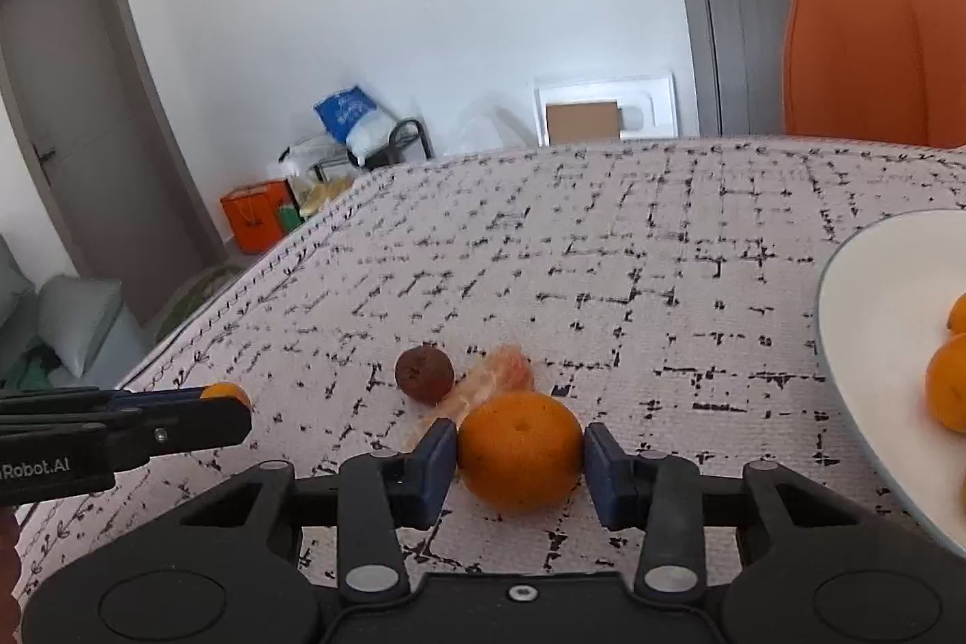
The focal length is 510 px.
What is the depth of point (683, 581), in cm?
5.6
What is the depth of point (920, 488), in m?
0.12
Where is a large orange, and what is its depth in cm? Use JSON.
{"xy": [521, 445], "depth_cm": 13.2}
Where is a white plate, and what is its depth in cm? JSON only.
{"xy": [889, 288], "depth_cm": 18.0}
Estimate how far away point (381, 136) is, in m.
1.77
